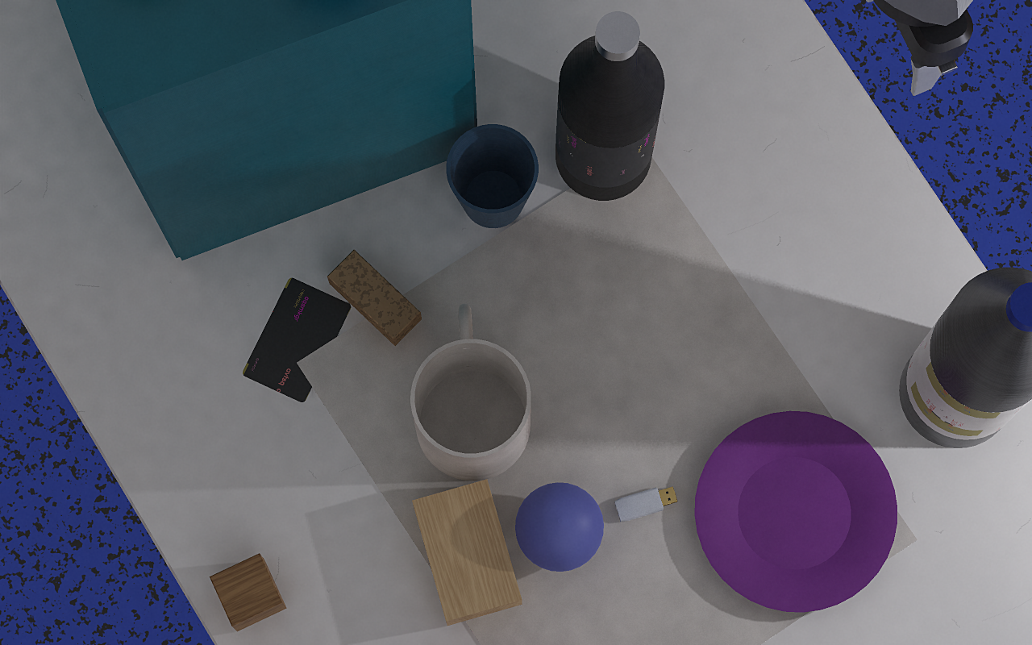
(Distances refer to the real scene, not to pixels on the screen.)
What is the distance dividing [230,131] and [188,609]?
41.84 inches

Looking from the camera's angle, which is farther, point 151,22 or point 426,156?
point 426,156

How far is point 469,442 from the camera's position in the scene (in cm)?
202.5

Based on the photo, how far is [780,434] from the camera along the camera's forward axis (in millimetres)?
2018

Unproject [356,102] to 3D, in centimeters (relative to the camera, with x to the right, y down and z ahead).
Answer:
(-11.1, -15.4, 184.8)

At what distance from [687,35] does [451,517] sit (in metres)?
0.43

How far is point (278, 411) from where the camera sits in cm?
203.6

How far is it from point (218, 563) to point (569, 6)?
520 millimetres

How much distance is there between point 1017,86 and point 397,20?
1.32 metres

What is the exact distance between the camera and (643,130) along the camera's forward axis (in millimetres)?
1907

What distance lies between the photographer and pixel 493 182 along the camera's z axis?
2.07 m

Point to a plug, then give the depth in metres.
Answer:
(644, 503), 2.011 metres

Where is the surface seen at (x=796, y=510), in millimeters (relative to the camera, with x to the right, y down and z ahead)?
(214, 144, 2014)

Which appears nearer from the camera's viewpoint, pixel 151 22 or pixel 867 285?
pixel 151 22

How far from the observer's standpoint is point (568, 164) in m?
2.02

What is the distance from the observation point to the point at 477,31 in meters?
2.10

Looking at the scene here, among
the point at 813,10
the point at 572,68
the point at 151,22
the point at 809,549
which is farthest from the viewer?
the point at 813,10

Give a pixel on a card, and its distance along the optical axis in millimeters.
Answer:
(294, 338), 2047 millimeters

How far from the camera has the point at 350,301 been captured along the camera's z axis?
204.2cm
